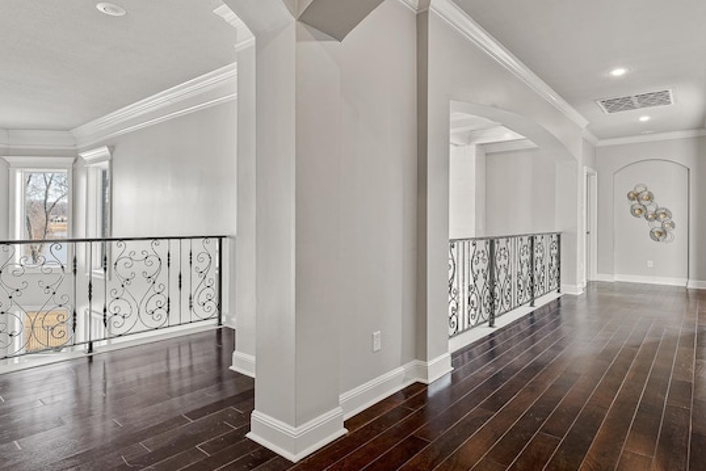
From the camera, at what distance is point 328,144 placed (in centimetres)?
223

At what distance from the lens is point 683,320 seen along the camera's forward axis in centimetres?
492

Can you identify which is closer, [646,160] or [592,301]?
[592,301]

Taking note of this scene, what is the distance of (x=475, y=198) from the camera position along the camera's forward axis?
8.27m

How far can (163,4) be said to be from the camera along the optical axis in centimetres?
316

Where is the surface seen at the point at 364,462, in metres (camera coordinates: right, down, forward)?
(0.05, 1.08, 2.05)

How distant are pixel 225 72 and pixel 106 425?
11.6ft

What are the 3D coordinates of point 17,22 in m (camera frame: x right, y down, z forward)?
(-2.73, -1.73, 3.43)

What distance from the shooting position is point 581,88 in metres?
5.20

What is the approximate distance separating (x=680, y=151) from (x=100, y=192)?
407 inches

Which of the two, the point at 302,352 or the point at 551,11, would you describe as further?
the point at 551,11

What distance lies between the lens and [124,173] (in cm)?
646

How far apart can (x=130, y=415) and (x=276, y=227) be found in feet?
5.01

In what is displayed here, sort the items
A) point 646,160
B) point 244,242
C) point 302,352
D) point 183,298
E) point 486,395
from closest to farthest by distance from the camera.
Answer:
point 302,352 < point 486,395 < point 244,242 < point 183,298 < point 646,160

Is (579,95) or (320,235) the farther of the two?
(579,95)

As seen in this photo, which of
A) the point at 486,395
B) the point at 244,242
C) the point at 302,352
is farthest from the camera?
the point at 244,242

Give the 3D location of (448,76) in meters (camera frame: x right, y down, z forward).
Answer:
(0.74, -1.23, 3.24)

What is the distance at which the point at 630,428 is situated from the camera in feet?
7.82

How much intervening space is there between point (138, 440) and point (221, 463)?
57 centimetres

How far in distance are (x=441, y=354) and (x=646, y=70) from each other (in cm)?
396

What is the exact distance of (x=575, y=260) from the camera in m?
6.71

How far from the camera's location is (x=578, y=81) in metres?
4.97

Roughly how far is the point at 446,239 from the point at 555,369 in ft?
4.40
